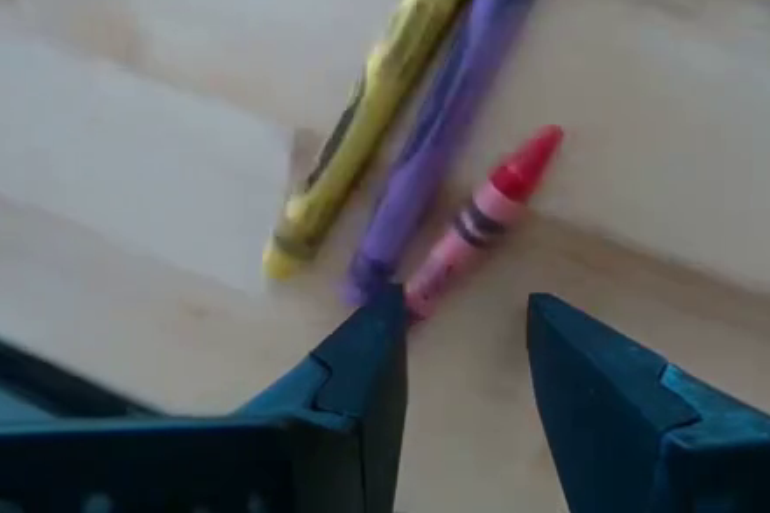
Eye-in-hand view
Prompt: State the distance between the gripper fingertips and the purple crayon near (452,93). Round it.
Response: 4 cm

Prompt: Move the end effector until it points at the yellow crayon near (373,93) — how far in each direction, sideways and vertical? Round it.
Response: 2 cm to the left and 4 cm up

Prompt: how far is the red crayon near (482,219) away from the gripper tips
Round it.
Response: 2 cm

